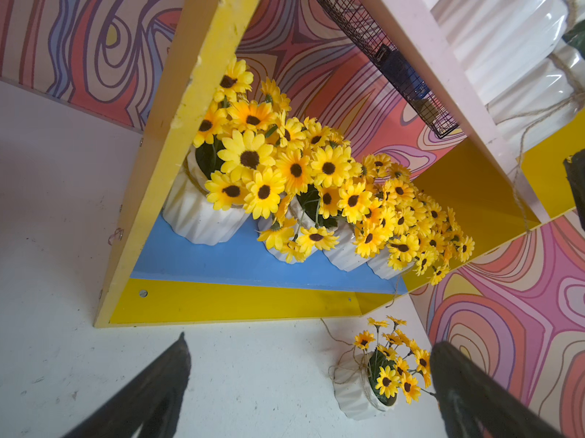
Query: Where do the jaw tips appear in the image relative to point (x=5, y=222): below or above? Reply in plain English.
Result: In the image, the jaw tips are below point (x=5, y=222).
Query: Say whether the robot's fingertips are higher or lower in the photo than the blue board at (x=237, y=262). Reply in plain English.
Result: In the photo, the robot's fingertips appear lower than the blue board at (x=237, y=262).
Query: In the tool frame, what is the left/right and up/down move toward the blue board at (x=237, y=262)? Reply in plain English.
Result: Shift 3.3 inches to the left and 3.6 inches down.
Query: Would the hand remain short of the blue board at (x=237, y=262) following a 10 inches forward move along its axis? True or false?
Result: False
